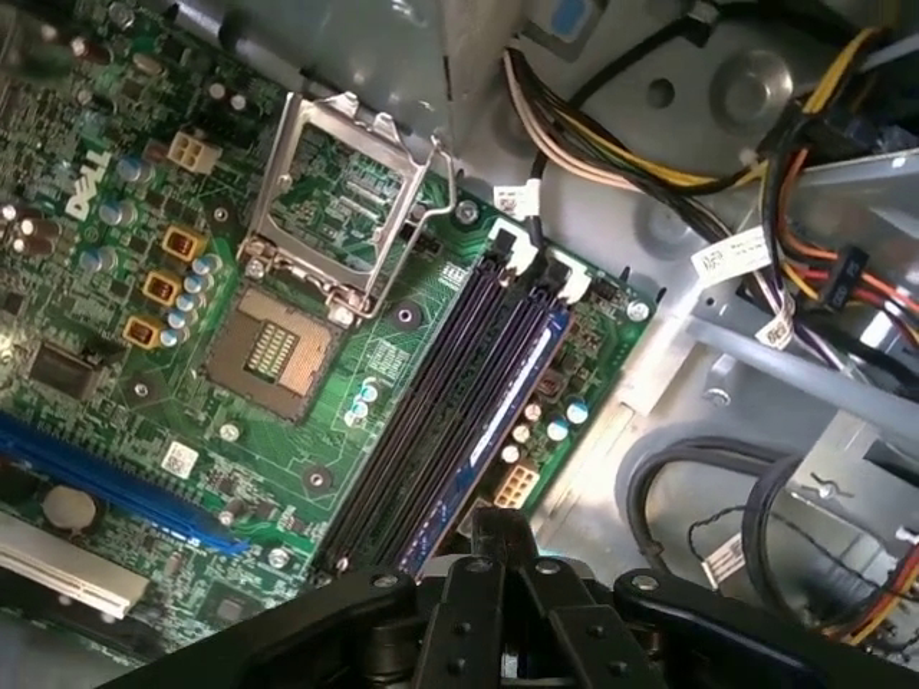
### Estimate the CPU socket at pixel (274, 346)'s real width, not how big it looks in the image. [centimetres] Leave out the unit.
4.1

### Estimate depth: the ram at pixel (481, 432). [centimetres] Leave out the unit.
20.6

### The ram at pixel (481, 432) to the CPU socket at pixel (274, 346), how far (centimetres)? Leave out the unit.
8.4

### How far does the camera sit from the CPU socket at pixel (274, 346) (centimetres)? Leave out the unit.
21.3

